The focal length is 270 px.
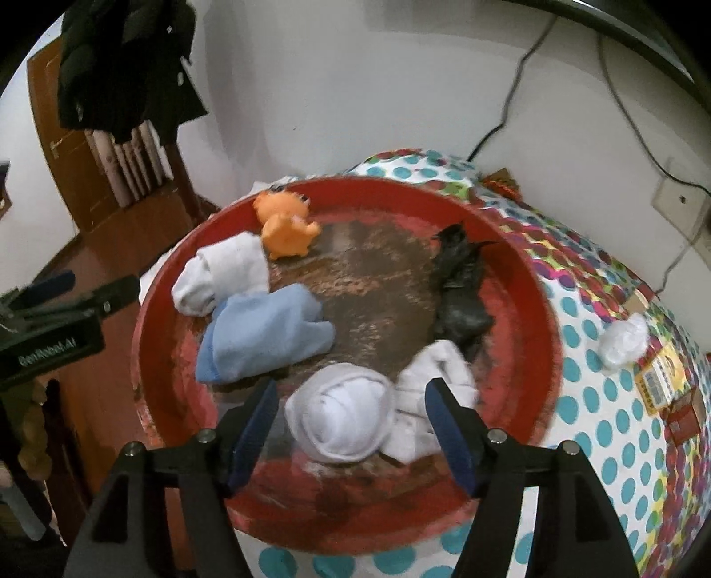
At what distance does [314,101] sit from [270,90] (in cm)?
17.4

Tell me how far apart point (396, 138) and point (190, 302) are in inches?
17.34

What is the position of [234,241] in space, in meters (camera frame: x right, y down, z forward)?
(-0.093, -0.053, 0.201)

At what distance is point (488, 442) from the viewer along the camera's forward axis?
6.8cm

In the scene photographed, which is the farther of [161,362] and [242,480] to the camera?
[161,362]

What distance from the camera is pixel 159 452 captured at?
0.202 ft

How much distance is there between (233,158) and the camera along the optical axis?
857mm

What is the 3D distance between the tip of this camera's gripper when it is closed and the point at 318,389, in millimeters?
17

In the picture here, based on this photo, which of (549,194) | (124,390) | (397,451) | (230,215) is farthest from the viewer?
(124,390)

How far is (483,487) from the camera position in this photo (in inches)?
2.28

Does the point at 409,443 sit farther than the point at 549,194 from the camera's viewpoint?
No

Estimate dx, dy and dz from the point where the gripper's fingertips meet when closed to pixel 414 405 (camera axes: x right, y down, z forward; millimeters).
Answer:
(33, 15, 5)

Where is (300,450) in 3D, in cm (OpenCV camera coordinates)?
(-3.1, 8.8, 14.8)

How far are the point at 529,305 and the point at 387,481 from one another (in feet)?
0.56

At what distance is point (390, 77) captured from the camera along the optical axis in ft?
1.11

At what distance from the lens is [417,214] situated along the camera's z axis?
0.933 ft

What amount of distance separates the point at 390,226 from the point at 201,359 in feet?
0.73

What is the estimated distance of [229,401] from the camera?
16.6 centimetres

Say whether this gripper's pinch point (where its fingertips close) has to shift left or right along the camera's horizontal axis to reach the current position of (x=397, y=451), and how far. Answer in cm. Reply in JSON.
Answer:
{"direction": "right", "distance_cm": 2.4}

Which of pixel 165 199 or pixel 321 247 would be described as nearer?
pixel 321 247

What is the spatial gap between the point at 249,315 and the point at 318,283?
82 millimetres

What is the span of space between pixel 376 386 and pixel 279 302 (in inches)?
2.93

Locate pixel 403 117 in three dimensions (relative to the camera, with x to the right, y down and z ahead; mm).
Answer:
(92, -330, 385)

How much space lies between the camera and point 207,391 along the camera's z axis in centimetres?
17.0

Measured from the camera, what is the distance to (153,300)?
0.18 metres

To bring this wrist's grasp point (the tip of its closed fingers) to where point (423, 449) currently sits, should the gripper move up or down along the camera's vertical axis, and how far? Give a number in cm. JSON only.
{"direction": "down", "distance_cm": 4.1}

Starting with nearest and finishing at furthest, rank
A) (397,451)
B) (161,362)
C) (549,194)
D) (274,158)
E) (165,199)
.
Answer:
(397,451)
(161,362)
(549,194)
(274,158)
(165,199)
